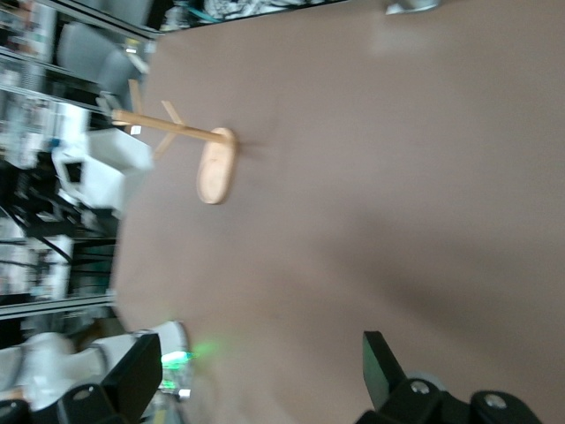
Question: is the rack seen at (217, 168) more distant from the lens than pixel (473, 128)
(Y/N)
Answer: Y

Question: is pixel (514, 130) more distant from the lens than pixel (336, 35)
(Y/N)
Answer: N

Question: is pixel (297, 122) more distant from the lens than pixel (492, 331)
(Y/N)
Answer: Y

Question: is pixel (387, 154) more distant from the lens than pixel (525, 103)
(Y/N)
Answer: Y

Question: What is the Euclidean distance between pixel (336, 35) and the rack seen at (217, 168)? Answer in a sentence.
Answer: They're about 48.0 cm apart.

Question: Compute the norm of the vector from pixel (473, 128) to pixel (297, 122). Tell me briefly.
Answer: Best guess: 37.8 cm.

